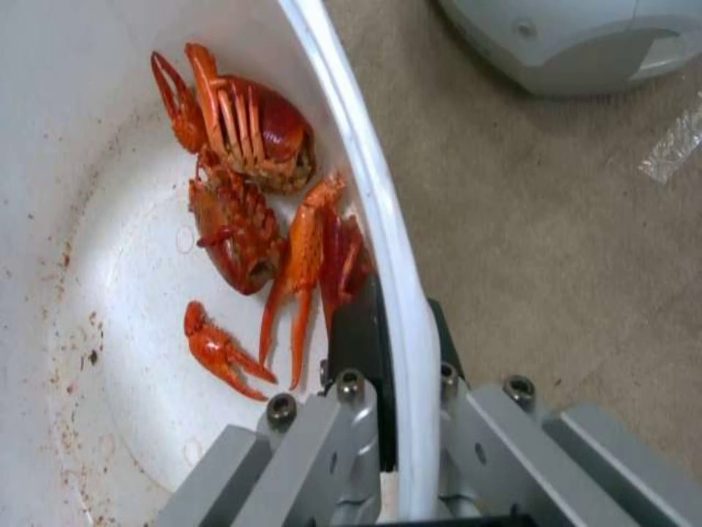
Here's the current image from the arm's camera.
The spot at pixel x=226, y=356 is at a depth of 0.184 m.
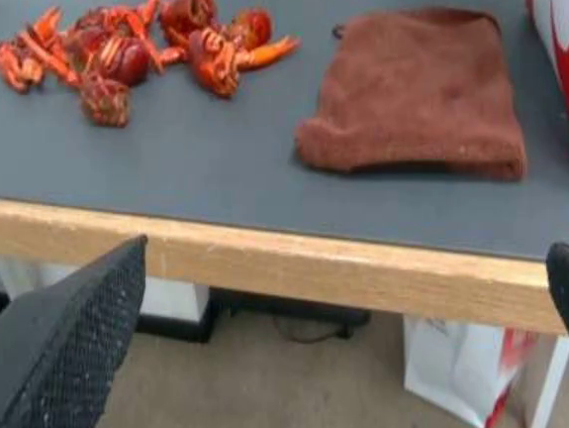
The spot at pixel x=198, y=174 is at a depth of 0.292 m.
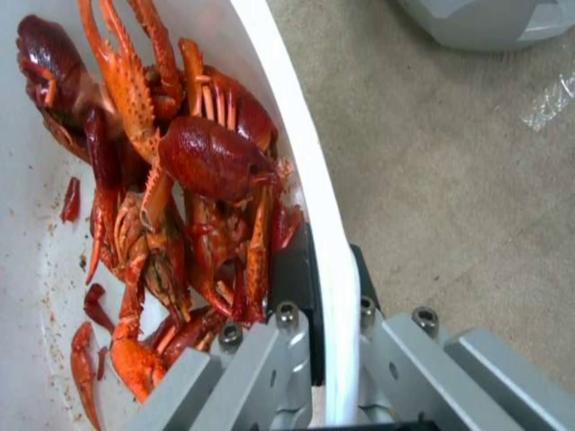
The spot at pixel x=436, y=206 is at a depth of 0.657 m.
